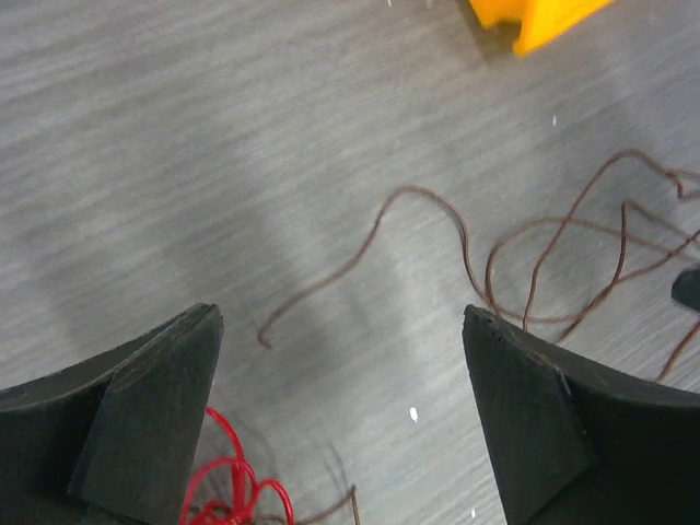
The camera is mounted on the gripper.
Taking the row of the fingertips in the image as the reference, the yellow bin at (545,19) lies above it.
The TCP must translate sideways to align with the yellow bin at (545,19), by 9.0 centimeters right.
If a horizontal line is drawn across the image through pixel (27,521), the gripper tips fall above it.
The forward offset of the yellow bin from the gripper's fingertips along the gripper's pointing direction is 12.1 centimeters.
